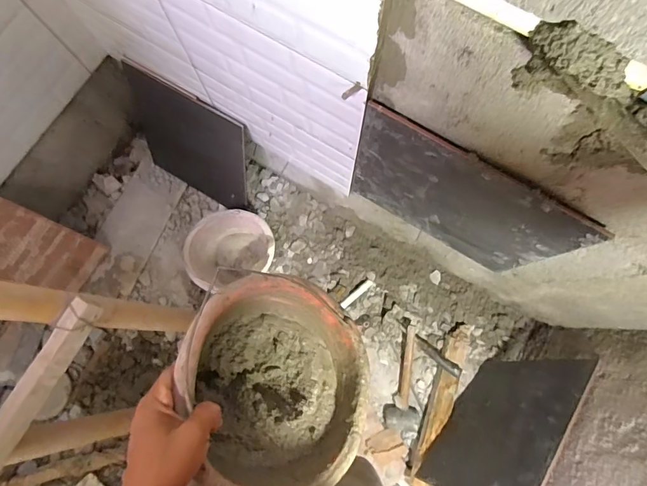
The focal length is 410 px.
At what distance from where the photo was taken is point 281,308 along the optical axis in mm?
565

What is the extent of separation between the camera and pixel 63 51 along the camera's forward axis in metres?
1.057

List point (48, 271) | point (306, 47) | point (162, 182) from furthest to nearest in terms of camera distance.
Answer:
point (162, 182) → point (48, 271) → point (306, 47)

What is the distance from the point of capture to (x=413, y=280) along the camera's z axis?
136.4cm

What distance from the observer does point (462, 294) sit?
1.328 m

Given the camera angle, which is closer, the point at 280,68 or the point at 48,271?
the point at 280,68

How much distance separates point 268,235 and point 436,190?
0.573 metres

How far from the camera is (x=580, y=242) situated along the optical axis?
2.054ft

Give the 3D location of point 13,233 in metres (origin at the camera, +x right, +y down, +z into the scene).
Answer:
(-0.863, -0.026, 1.127)

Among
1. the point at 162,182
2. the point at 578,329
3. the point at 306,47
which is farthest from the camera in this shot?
the point at 162,182

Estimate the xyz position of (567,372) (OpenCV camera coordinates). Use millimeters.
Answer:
(560, 297, 931)

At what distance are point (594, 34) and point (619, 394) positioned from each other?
76.1 centimetres

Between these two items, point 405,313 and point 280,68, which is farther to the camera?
point 405,313

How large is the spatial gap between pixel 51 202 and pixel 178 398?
116.8 cm

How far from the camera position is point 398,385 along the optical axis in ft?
4.112

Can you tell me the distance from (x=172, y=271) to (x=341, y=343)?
3.181 feet

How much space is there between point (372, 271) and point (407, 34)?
938mm

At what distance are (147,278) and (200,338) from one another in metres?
1.029

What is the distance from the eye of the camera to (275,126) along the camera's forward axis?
0.913 metres

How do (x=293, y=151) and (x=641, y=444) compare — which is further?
(x=293, y=151)

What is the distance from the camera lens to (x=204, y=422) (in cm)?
38.8

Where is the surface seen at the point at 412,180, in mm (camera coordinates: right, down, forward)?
(168, -117, 763)

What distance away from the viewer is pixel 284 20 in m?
0.543
